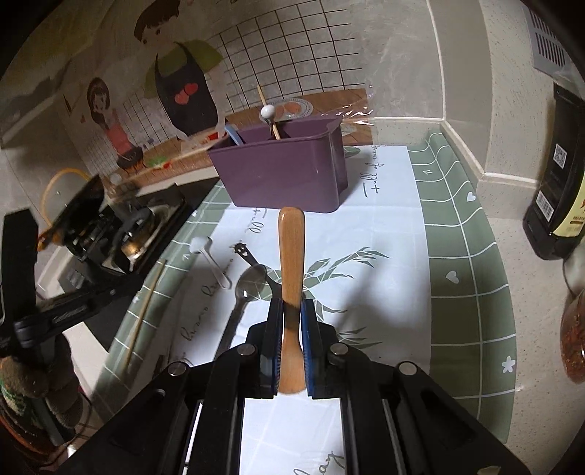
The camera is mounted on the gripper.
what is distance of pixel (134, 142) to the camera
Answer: About 55.3 cm.
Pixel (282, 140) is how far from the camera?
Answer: About 23.2 cm.
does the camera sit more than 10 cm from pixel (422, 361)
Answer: Yep.
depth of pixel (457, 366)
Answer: About 12.6 cm.
